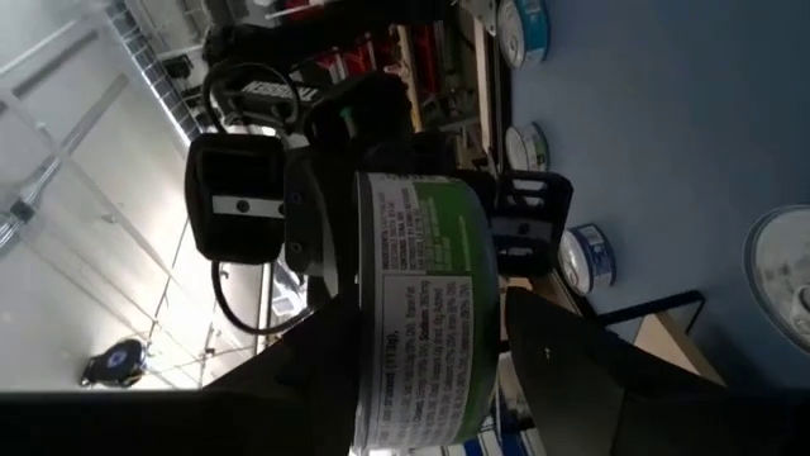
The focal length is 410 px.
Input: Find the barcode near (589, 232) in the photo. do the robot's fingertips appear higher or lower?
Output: lower
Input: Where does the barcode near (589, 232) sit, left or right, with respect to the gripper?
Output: right
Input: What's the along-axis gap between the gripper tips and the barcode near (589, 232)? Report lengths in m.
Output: 0.363 m
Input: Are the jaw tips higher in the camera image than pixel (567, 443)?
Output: yes
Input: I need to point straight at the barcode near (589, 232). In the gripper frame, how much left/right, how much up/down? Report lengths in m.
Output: right 0.205 m and down 0.112 m
